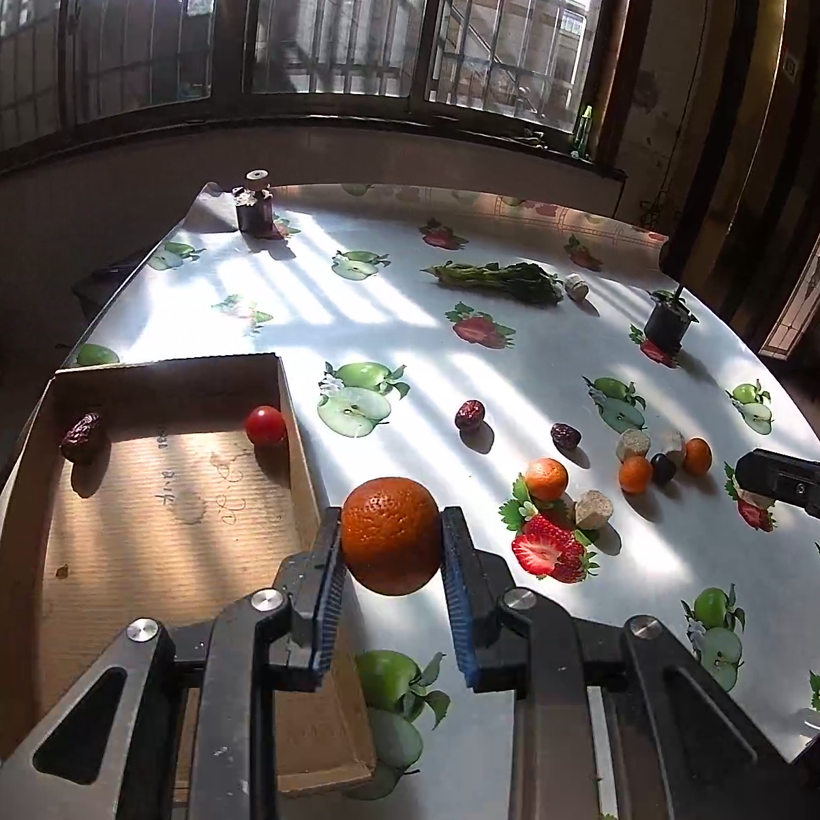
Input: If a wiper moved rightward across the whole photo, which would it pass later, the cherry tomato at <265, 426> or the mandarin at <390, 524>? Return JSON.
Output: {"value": "the mandarin"}
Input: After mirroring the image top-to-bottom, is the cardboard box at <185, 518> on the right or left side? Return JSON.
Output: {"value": "left"}
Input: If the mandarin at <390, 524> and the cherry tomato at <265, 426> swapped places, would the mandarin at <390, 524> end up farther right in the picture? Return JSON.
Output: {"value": "no"}
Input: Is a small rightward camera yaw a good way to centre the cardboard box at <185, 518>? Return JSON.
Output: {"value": "no"}
